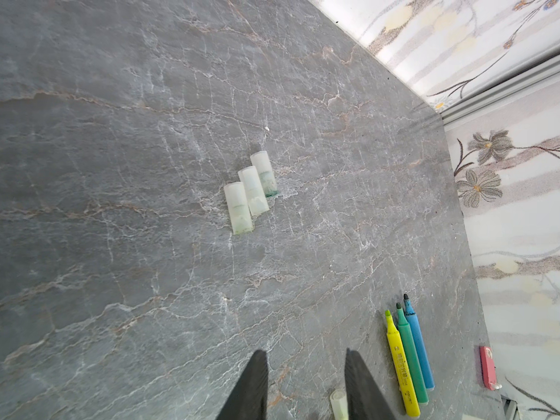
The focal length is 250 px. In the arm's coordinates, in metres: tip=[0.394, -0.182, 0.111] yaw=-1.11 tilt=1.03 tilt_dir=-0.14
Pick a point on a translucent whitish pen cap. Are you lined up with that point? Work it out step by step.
Translucent whitish pen cap: pixel (249, 178)
Where the gripper would land, going straight down: (202, 340)
Error right in the picture ≈ 0.017 m
Error up in the picture ≈ 0.111 m
Picture right, in the arm's axes = (cos(yaw), sin(yaw)) = (cos(-1.11), sin(-1.11)) = (0.445, -0.896)
Picture up, in the arm's axes = (-sin(yaw), cos(yaw)) = (0.896, 0.445)
Move = error right * picture right + error up * picture up = 0.017 * (0.445, -0.896) + 0.111 * (0.896, 0.445) = (0.107, 0.034) m
Goal = tip + move = (0.394, -0.182) + (0.107, 0.034) = (0.501, -0.148) m
Length of the move = sqrt(0.107^2 + 0.034^2) = 0.112 m
Lined up (within 0.02 m)? 0.112 >= 0.02, so no
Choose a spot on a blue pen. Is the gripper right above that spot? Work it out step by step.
Blue pen: pixel (409, 312)
Where the gripper would land, going straight down: (202, 340)
Error right in the picture ≈ 0.272 m
Error up in the picture ≈ 0.013 m
Picture right, in the arm's axes = (cos(yaw), sin(yaw)) = (cos(-1.11), sin(-1.11)) = (0.445, -0.896)
Picture up, in the arm's axes = (-sin(yaw), cos(yaw)) = (0.896, 0.445)
Move = error right * picture right + error up * picture up = 0.272 * (0.445, -0.896) + 0.013 * (0.896, 0.445) = (0.133, -0.238) m
Goal = tip + move = (0.394, -0.182) + (0.133, -0.238) = (0.527, -0.420) m
Length of the move = sqrt(0.133^2 + (-0.238)^2) = 0.273 m
Lined up (within 0.02 m)? 0.273 >= 0.02, so no
